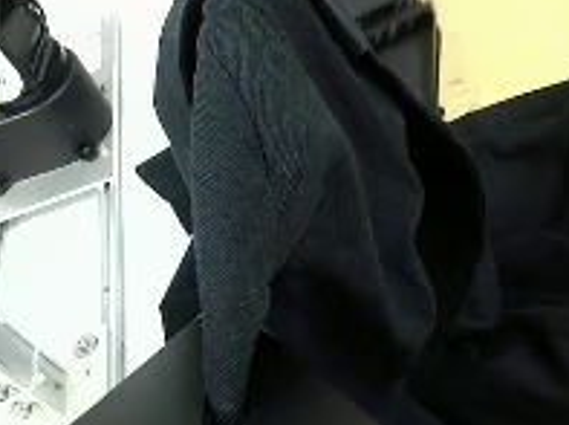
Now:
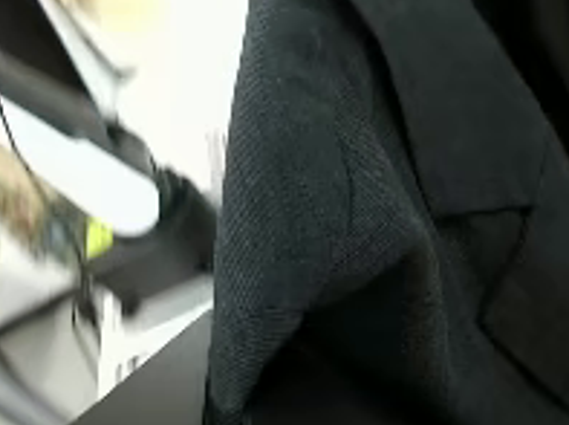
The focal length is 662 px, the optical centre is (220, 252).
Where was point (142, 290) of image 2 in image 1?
[15, 173]
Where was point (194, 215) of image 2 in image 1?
[77, 96]
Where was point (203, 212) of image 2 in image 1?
[87, 90]
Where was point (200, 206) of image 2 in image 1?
[84, 88]
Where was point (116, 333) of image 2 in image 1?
out of view
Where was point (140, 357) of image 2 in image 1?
[8, 236]
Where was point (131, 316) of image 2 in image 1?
[3, 196]
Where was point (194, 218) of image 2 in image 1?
[77, 99]
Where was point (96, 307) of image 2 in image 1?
out of view
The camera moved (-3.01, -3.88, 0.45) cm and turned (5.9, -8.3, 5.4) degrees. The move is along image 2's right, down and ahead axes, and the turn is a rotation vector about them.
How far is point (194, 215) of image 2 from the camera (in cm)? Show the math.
In image 1: (77, 96)
Lens distortion: small
Without the rotation = (77, 96) rotated by (-5.9, 8.3, -5.4) degrees = (166, 178)
Shift in y = 178 − 215 = -37 px
Pixels from centre = 178 − 252 = -74 px
Depth = (focal length × move down − pixels from centre × move ahead) / shift = (662 × (-3.88) − (-74) × 0.45) / (-37) = (-2568.56 − (-33.3)) / (-37) = -2535.26 / (-37) = 68.5 cm
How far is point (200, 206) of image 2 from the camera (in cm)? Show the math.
In image 1: (84, 88)
Lens distortion: small
Without the rotation = (84, 88) rotated by (-5.9, 8.3, -5.4) degrees = (172, 170)
Shift in y = 170 − 206 = -36 px
Pixels from centre = 170 − 252 = -82 px
Depth = (focal length × move down − pixels from centre × move ahead) / shift = (662 × (-3.88) − (-82) × 0.45) / (-36) = (-2568.56 − (-36.9)) / (-36) = -2531.66 / (-36) = 70.3 cm
